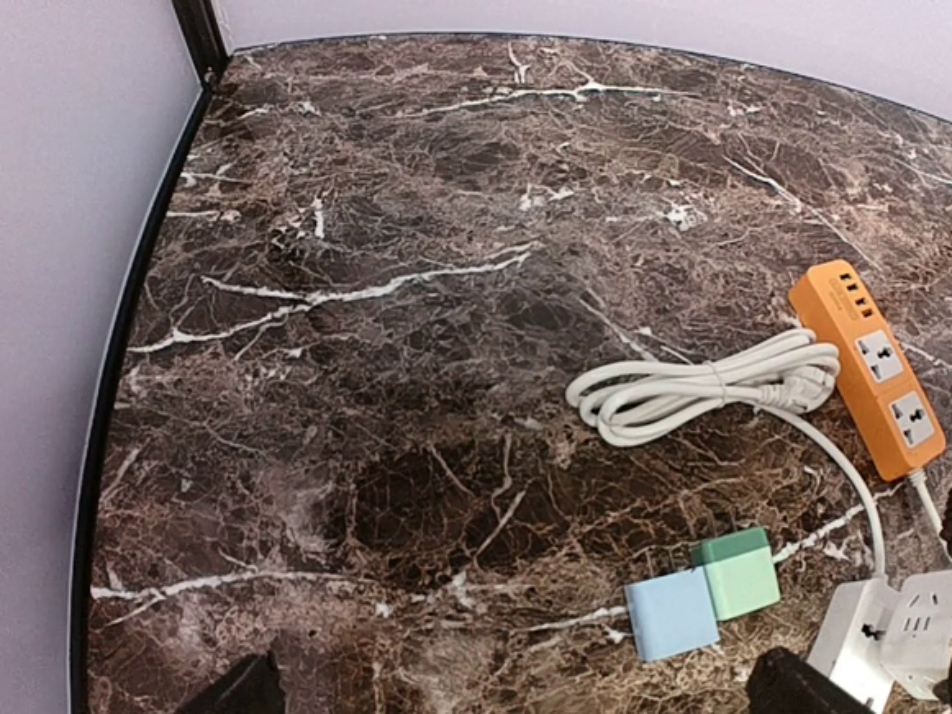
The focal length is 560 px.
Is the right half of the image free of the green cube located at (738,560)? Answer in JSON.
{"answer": "no"}
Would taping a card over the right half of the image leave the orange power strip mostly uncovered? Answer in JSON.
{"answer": "no"}
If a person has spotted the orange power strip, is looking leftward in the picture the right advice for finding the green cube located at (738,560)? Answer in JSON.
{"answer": "yes"}
